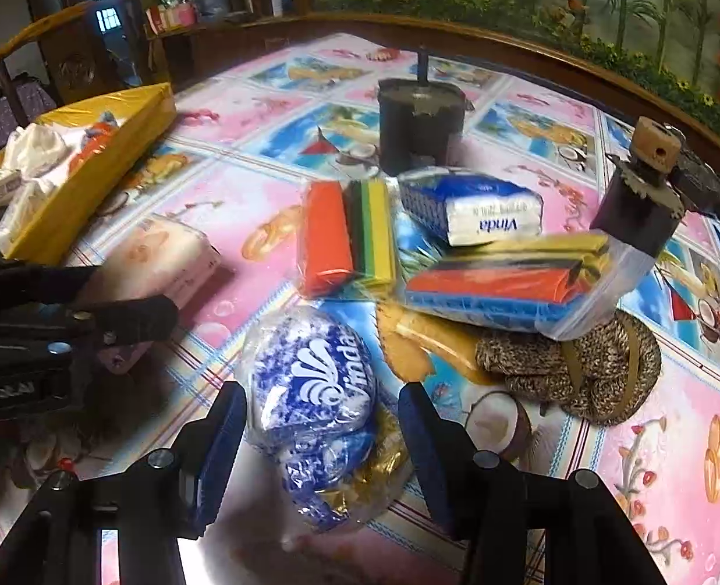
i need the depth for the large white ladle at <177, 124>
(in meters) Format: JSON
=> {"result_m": null}
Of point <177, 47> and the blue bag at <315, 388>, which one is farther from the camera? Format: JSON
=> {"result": "point <177, 47>"}
